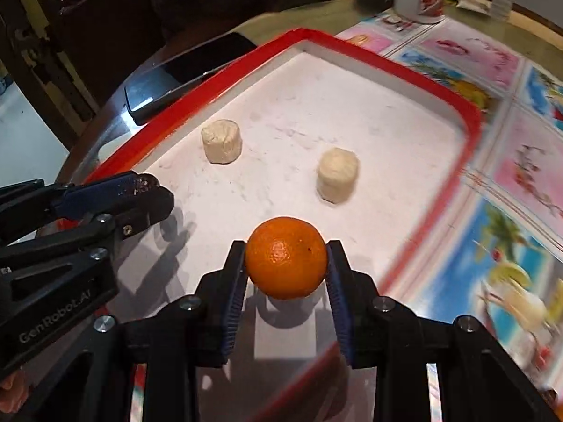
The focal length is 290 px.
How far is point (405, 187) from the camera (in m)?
0.189
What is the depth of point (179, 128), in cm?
23.3
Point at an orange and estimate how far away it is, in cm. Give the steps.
Pixel: (285, 256)
Edges: (246, 258), (327, 258)
Apparent size = 327 - 246 = 81 px
True size ≈ 3.1 cm
Distance = focal length · true size / apparent size = 290 · 3.1 / 81 = 11.1 cm
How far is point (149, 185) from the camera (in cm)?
15.1
